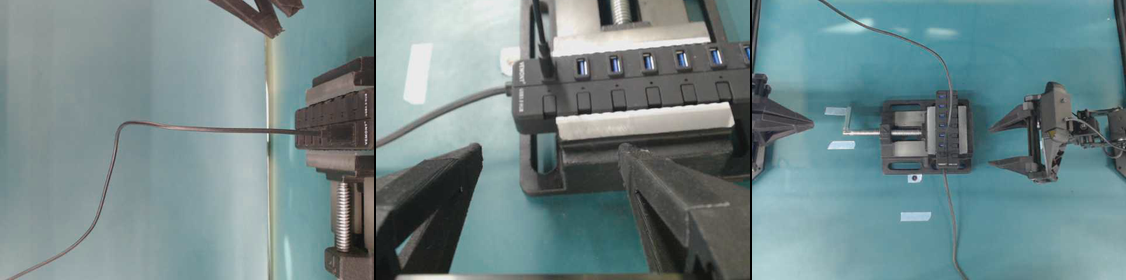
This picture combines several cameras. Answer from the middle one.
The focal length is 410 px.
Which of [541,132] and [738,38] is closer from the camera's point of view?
[541,132]

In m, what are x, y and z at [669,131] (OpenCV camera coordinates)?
(0.060, -0.005, 0.229)

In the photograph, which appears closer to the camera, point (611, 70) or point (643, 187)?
point (643, 187)

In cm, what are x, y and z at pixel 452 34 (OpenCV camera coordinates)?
(-9.6, -9.2, 35.3)

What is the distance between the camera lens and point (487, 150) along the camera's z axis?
29.6 cm

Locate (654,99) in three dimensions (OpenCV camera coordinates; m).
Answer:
(0.054, -0.023, 0.239)

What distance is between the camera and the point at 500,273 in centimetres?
25.3

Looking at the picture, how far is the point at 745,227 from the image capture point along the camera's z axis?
0.081m

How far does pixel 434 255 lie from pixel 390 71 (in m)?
0.257

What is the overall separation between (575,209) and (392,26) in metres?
0.237

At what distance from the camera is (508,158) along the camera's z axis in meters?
0.291

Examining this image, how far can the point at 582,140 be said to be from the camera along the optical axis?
0.765ft

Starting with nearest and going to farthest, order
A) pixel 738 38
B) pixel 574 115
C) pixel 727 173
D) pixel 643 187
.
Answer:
pixel 643 187
pixel 574 115
pixel 727 173
pixel 738 38

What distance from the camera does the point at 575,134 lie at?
0.233m

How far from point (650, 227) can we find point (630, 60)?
0.146 metres

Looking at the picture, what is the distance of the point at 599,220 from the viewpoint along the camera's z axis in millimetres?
264

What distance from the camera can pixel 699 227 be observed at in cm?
8.2

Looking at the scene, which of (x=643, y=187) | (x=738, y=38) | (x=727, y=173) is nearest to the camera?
(x=643, y=187)

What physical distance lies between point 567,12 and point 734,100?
144mm

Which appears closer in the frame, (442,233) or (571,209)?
(442,233)

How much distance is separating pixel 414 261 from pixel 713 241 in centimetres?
7.8

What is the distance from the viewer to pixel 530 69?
0.256m

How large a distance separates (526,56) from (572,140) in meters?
0.116
